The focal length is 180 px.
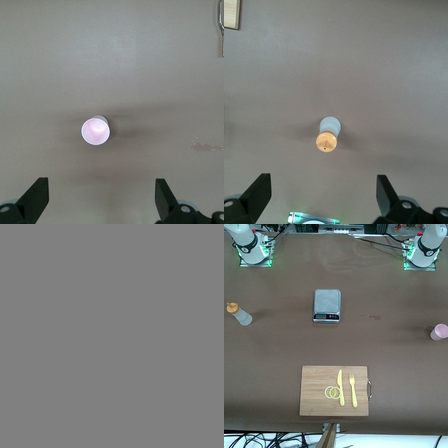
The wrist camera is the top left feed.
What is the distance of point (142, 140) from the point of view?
57.9cm

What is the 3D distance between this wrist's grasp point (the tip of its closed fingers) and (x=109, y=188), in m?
0.499

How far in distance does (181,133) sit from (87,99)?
31.5cm

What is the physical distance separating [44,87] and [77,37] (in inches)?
7.03

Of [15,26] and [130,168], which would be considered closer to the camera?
[15,26]

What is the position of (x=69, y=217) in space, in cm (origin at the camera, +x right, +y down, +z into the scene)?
(-15.4, 38.5, 65.1)

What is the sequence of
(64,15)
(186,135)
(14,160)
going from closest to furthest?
(64,15) → (186,135) → (14,160)

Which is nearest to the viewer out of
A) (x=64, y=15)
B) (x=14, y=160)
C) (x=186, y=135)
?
(x=64, y=15)

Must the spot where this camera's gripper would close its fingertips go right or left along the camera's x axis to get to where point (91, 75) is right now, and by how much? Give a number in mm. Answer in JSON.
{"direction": "left", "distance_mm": 52}

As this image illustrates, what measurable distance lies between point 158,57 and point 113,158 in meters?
0.346

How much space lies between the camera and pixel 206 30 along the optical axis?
1.644 ft

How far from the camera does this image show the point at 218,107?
548 millimetres

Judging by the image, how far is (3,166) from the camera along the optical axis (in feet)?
2.013

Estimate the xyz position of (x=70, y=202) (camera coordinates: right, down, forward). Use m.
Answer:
(-0.147, 0.323, 0.637)

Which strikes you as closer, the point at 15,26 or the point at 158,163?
the point at 15,26

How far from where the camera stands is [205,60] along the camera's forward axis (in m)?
0.519

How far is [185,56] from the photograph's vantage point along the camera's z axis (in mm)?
518

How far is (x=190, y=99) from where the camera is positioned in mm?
545

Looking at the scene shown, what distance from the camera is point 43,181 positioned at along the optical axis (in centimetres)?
14.5

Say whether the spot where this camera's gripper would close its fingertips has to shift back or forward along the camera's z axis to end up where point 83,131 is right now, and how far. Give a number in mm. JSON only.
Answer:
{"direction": "forward", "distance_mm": 342}

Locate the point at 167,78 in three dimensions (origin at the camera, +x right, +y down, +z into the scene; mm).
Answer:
(165, -99, 534)

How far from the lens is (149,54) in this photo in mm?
520

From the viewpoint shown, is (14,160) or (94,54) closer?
(94,54)

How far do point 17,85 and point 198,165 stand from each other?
631 millimetres

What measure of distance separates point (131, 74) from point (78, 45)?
0.574ft

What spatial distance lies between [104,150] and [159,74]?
29.5 centimetres

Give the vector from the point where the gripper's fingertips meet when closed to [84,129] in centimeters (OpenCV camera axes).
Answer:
(-6.9, -1.5, 34.9)
